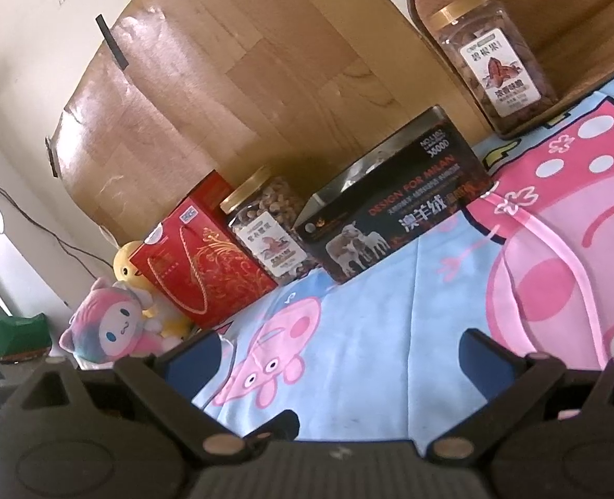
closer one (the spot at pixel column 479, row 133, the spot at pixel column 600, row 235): spot at pixel column 600, row 235
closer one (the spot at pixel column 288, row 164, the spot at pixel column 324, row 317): spot at pixel column 324, row 317
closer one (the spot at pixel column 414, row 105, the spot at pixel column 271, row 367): spot at pixel column 271, row 367
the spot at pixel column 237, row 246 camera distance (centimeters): 56.2
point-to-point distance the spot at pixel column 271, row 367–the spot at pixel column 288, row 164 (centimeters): 34.7
